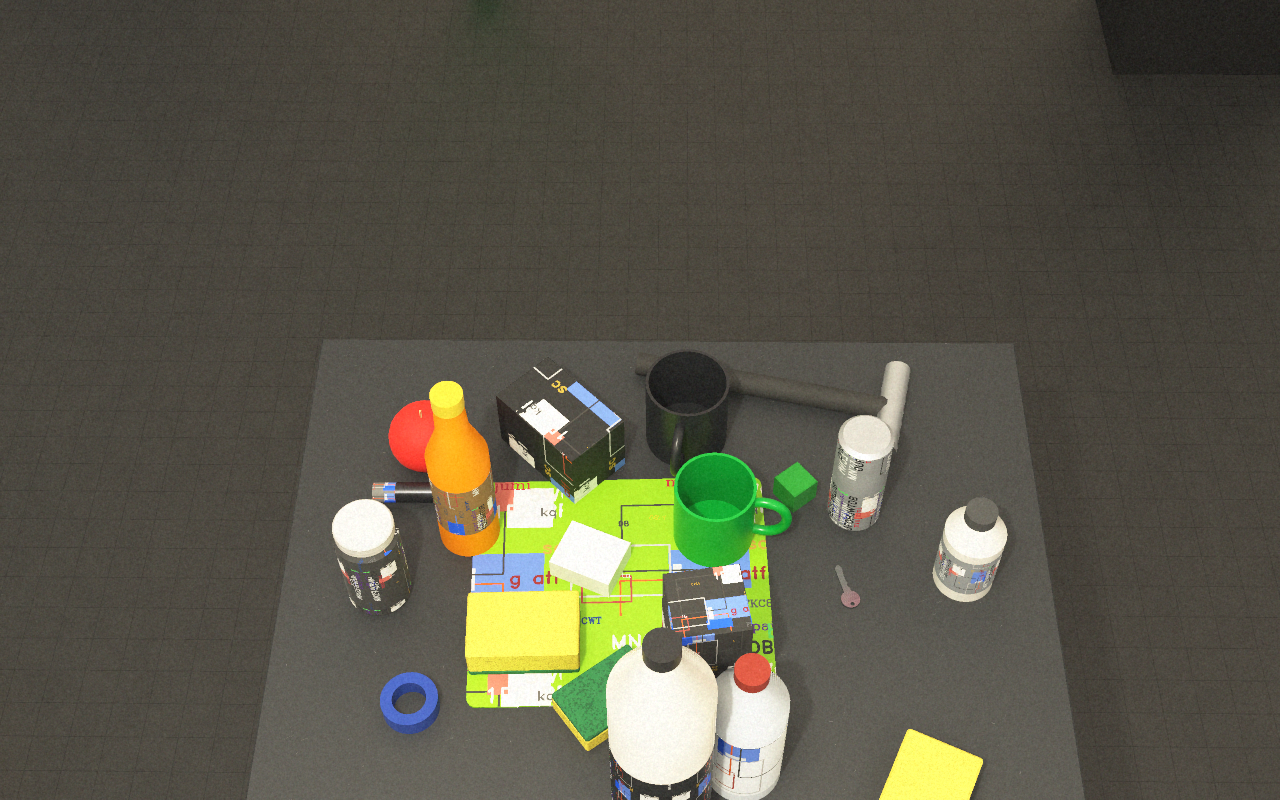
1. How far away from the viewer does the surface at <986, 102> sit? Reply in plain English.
Along the camera's viewing axis, the surface at <986, 102> is 318 cm out.
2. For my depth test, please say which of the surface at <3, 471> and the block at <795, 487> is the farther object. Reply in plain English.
Checking the surface at <3, 471> against the block at <795, 487>, the farther from the camera turns out to be the surface at <3, 471>.
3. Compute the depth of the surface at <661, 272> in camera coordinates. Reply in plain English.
In this image, the depth of the surface at <661, 272> is roughly 292 cm.
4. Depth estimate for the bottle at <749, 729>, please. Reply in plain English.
In camera coordinates, the bottle at <749, 729> has a depth of 134 cm.
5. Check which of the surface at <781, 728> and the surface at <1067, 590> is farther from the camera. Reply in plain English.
For the surface at <781, 728> versus the surface at <1067, 590>, the deeper object is the surface at <1067, 590>.
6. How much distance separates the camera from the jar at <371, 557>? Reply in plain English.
Measured from the camera, the jar at <371, 557> is 148 cm away.
